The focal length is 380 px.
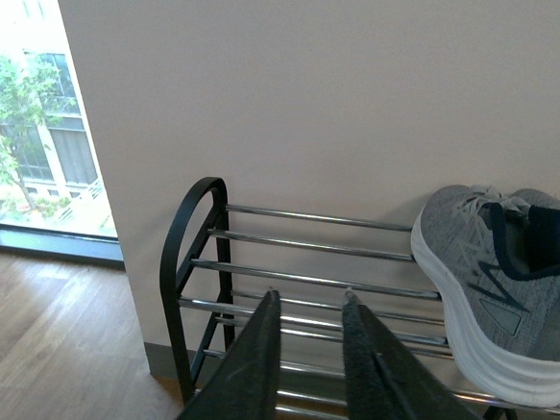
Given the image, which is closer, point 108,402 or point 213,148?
point 213,148

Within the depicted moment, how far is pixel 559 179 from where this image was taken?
0.45 metres

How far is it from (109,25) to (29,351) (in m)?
0.79

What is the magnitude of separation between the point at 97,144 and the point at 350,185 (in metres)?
0.34

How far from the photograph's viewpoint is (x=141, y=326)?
70.5 centimetres

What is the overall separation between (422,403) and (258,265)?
20.46 inches

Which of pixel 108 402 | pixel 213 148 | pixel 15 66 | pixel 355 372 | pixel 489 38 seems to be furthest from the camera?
pixel 15 66

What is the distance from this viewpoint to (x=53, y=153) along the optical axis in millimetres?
1141

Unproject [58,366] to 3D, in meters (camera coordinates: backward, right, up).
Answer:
(-0.829, -0.495, -0.349)

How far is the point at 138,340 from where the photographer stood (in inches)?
35.25

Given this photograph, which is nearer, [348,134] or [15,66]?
[348,134]

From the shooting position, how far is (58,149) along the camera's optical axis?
1.13 metres

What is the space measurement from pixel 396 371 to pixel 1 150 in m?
1.41

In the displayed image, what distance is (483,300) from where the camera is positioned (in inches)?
11.15

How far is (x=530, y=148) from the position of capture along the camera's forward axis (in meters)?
0.44

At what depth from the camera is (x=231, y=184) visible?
515 mm

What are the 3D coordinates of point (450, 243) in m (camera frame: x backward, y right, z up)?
(-0.351, 0.156, -0.031)

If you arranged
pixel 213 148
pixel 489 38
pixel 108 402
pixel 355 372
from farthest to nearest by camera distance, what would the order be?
1. pixel 108 402
2. pixel 213 148
3. pixel 489 38
4. pixel 355 372

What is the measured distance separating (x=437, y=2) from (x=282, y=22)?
15.2 cm

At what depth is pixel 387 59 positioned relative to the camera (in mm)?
408

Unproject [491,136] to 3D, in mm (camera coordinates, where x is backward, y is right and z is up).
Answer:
(-436, 238, 82)

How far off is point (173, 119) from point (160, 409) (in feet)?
1.93
